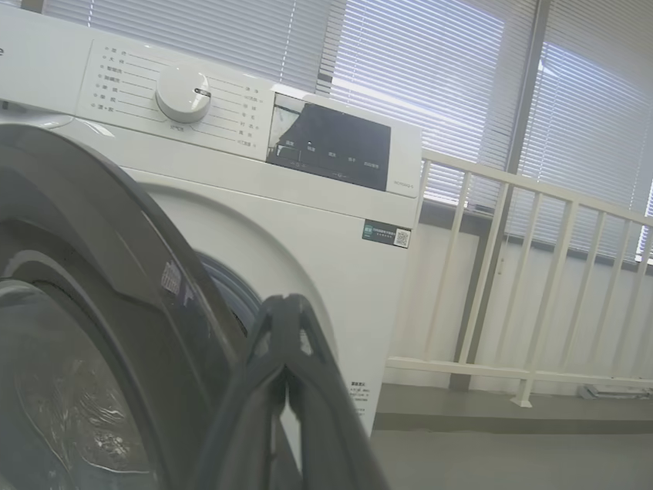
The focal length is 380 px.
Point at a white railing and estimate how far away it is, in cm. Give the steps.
Pixel: (637, 350)
Edge pixels: (550, 380), (599, 200)
Size in pixels = sqrt((599 - 550)**2 + (380 - 200)**2) = 187 px
Actual size ~ 74.0 cm
Depth = focal length * actual size / size in pixels = 380 * 74.0 / 187 = 150.4 cm
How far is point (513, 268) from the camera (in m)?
1.452
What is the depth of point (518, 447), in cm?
131.8
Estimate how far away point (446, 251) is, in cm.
141.4
